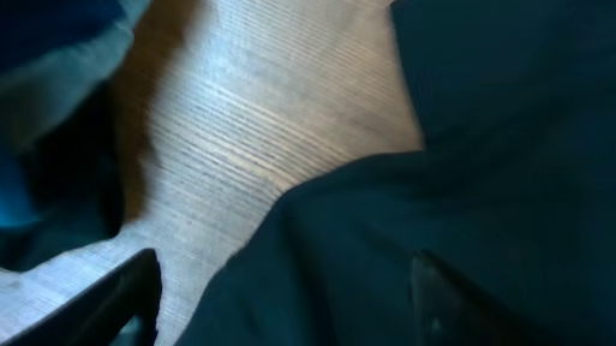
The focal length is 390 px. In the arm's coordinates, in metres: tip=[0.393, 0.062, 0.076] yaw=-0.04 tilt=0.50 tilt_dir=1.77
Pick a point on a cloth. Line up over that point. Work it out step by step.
Cloth: pixel (530, 196)
Spot straight below the gripper: (311, 208)
Error right in the picture ≈ 0.098 m
Error up in the picture ≈ 0.008 m
Picture right, in the arm's axes = (cos(yaw), sin(yaw)) = (cos(-0.04), sin(-0.04)) = (0.999, -0.040)
Picture up, in the arm's axes = (-sin(yaw), cos(yaw)) = (0.040, 0.999)
Move = error right × picture right + error up × picture up = 0.098 × (0.999, -0.040) + 0.008 × (0.040, 0.999) = (0.098, 0.004) m
New position = tip + move = (0.393, 0.062) + (0.098, 0.004) = (0.491, 0.066) m
Length of the move = √(0.098² + 0.004²) = 0.098 m
Already lined up (within 0.02 m)? 0.098 ≥ 0.02, so no
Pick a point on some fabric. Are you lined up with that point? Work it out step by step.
Fabric: pixel (30, 97)
Spot straight below the gripper: (311, 208)
Error right in the picture ≈ -0.114 m
Error up in the picture ≈ 0.048 m
Picture right, in the arm's axes = (cos(yaw), sin(yaw)) = (cos(-0.04), sin(-0.04)) = (0.999, -0.040)
Picture up, in the arm's axes = (-sin(yaw), cos(yaw)) = (0.040, 0.999)
Move = error right × picture right + error up × picture up = -0.114 × (0.999, -0.040) + 0.048 × (0.040, 0.999) = (-0.112, 0.053) m
New position = tip + move = (0.393, 0.062) + (-0.112, 0.053) = (0.281, 0.115) m
Length of the move = √((-0.112)² + 0.053²) = 0.124 m
Lined up (within 0.02 m)? 0.124 ≥ 0.02, so no
